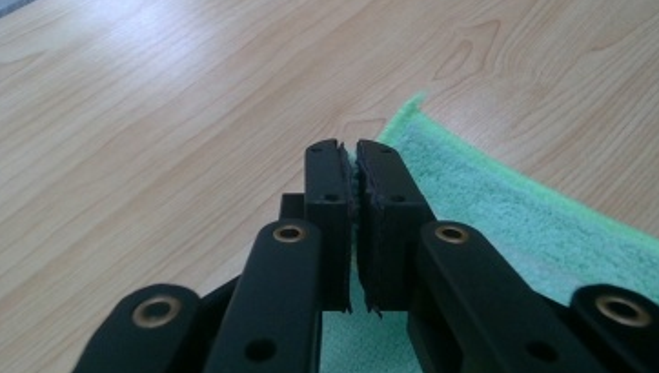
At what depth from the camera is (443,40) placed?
0.220m

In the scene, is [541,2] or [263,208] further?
[541,2]

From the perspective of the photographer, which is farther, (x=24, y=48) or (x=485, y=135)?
(x=24, y=48)

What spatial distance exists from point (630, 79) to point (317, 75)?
0.163 meters

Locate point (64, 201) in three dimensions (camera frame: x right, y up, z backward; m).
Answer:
(-0.123, -0.007, -0.180)

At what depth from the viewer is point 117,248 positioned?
0.169 meters

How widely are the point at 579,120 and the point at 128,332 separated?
21.2cm

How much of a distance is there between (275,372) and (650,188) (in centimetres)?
19.9

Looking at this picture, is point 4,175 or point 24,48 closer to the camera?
point 4,175

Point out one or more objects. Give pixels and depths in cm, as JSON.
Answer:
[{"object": "cloth", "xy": [519, 226], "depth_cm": 17.0}]

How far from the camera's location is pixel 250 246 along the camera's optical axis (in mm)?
168

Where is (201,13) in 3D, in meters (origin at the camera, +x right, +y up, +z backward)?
(-0.078, 0.105, -0.235)

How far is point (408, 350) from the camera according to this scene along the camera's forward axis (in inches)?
5.80

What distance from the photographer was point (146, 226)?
0.568 feet

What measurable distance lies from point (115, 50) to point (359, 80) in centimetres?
14.1

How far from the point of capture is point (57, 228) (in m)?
0.173

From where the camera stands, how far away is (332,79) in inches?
8.23

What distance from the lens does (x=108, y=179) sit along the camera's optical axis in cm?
18.4
